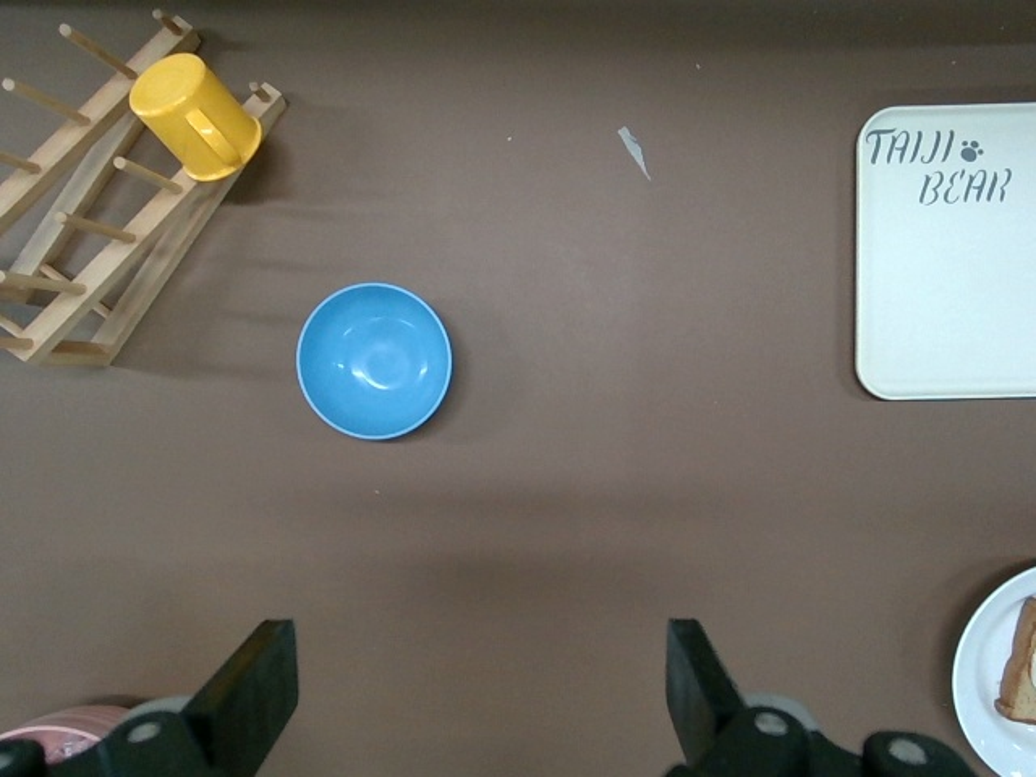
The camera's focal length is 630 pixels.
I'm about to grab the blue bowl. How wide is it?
5.3 inches
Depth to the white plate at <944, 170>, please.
22.1 inches
